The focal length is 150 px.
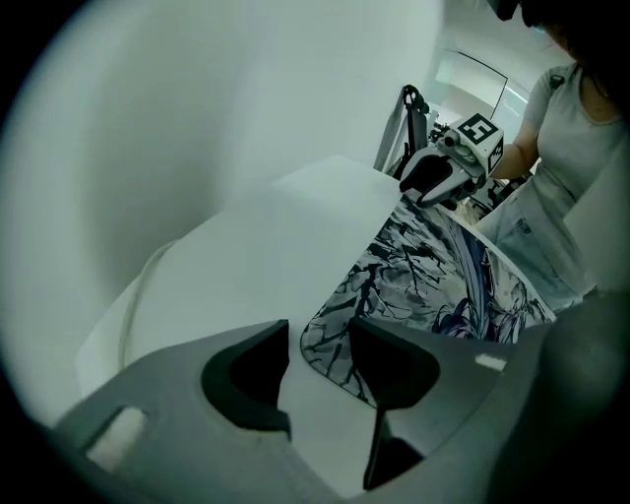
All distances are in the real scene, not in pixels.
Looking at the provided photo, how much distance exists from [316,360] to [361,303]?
6.0cm

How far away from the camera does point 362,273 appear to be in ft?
0.46

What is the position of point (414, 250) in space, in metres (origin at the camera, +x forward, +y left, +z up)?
(0.165, -0.121, -0.002)

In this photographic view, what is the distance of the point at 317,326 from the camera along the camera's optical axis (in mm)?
110

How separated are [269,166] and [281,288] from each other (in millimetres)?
241

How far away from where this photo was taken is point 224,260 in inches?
5.44

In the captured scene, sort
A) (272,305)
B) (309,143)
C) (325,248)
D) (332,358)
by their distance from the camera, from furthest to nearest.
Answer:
(309,143) > (325,248) > (272,305) > (332,358)

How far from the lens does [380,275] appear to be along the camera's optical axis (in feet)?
0.46

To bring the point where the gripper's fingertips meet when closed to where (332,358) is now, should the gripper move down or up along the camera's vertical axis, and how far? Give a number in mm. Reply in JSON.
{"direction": "down", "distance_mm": 29}

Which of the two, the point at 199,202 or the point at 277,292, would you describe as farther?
the point at 199,202

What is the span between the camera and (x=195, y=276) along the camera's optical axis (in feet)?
0.41

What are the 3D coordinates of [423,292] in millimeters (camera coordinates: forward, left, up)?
(132, -110, -46)

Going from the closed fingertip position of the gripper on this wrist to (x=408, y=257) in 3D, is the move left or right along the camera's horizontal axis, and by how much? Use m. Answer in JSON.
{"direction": "right", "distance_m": 0.097}

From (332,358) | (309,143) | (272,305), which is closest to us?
(332,358)

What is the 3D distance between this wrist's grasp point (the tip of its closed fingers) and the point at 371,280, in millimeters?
57

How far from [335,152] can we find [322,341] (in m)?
0.50

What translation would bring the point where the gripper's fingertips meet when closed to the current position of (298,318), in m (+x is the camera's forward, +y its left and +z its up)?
(0.003, 0.023, -0.003)

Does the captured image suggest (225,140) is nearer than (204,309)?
No

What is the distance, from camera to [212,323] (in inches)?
4.00

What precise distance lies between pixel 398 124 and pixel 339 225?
55.31 inches

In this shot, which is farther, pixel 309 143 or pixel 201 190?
pixel 309 143

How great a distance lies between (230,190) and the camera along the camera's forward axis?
0.21 metres

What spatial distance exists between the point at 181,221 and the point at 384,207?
301 millimetres

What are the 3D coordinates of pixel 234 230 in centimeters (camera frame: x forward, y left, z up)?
(16.3, 9.8, 2.2)

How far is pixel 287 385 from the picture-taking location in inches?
3.26

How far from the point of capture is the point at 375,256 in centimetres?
15.5

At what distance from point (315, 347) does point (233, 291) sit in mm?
85
